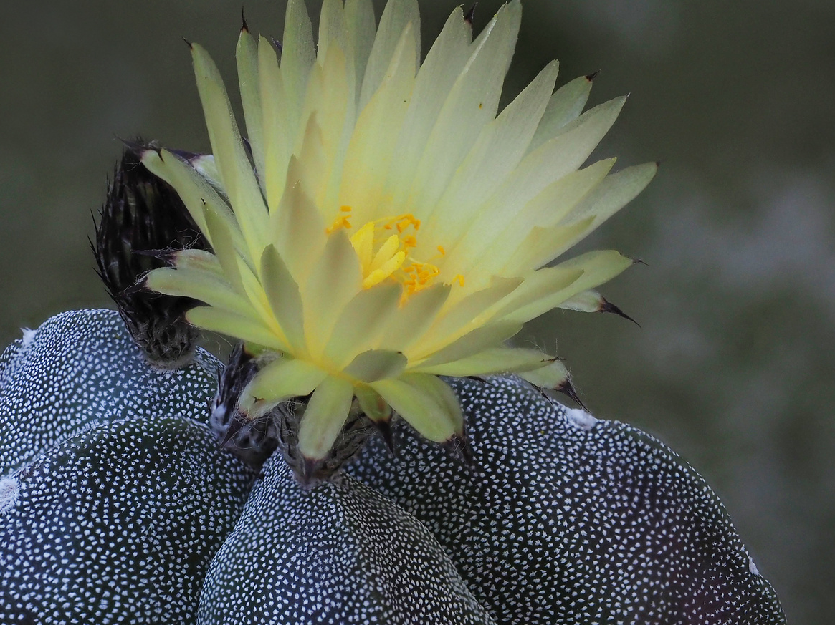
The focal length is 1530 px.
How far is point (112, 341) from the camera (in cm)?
20.0
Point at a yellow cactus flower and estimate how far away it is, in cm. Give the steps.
Position in the image: (390, 211)
Edges: (188, 316), (623, 100)
Span in pixels = √((623 - 188)² + (316 - 100)²) = 486 px
Actual span ≈ 4.9 cm
Depth = focal length · actual span / span in pixels = 1530 · 4.9 / 486 = 15.4 cm
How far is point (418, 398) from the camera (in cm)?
14.8
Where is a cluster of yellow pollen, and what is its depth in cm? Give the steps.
Position in the image: (390, 252)
Edges: (339, 216), (462, 283)
Span in pixels = √((462 - 339)² + (283 - 216)²) = 140 px
Actual span ≈ 1.5 cm
Depth = focal length · actual span / span in pixels = 1530 · 1.5 / 140 = 16.4 cm
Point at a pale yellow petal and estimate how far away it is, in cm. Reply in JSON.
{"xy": [466, 107], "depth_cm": 16.2}
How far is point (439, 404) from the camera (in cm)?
14.8
